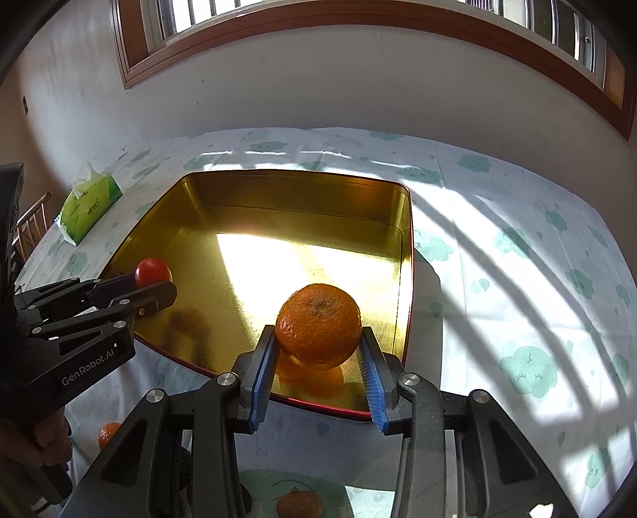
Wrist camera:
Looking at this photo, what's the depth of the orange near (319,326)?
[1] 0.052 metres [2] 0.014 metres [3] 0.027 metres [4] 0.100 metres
4
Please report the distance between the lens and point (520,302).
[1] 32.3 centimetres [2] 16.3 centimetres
2
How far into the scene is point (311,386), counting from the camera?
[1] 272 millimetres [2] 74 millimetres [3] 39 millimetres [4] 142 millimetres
4
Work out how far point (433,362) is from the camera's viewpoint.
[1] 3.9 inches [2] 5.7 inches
2
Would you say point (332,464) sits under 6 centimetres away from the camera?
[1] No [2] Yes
1
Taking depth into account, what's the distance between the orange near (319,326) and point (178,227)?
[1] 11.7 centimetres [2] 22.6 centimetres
2
